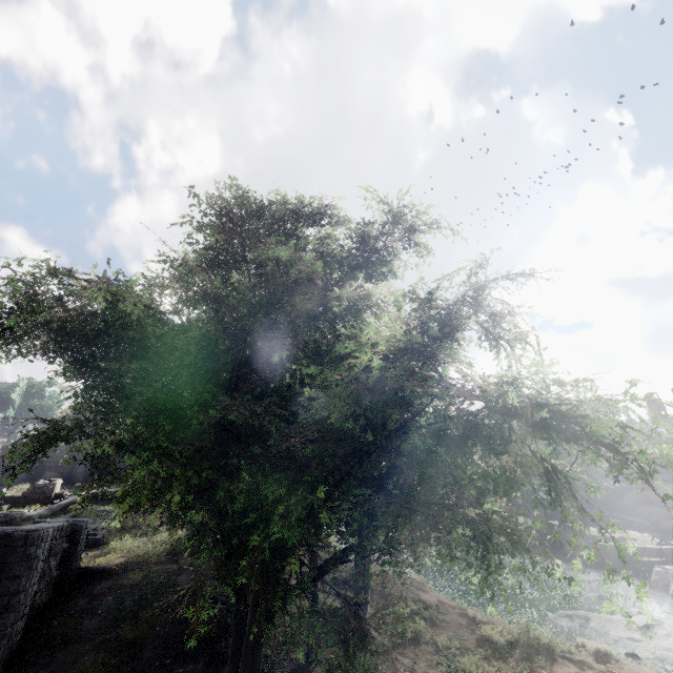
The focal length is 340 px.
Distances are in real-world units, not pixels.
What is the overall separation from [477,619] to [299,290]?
1296cm

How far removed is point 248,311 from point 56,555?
43.2 feet

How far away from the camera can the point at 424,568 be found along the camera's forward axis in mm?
38906

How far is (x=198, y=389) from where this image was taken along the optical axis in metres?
4.06

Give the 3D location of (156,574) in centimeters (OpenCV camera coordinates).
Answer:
(-694, 917, 1295)

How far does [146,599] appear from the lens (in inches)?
426

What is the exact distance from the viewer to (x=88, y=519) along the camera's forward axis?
43.3ft

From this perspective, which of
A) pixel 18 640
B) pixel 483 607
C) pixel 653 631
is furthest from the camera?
pixel 483 607

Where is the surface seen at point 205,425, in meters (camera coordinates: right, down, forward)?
(-1.41, 0.96, 3.63)

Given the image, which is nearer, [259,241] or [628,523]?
[259,241]

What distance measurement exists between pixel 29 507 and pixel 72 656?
808 inches

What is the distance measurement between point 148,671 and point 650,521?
6526 centimetres

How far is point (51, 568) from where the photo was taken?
10.6 meters

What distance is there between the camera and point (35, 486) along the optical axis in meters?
23.7

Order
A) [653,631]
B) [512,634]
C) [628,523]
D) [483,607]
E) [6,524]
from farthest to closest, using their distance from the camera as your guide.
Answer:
1. [628,523]
2. [483,607]
3. [653,631]
4. [6,524]
5. [512,634]

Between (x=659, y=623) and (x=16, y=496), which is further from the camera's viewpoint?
(x=16, y=496)

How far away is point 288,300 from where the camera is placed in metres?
3.61

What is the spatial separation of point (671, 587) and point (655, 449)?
129ft

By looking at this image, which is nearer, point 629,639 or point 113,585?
point 113,585

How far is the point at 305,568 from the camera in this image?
1443 cm

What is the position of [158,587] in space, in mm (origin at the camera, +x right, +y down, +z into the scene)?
(-6133, 8629, 11578)

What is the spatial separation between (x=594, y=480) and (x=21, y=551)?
6115 centimetres

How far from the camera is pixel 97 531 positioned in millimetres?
17547
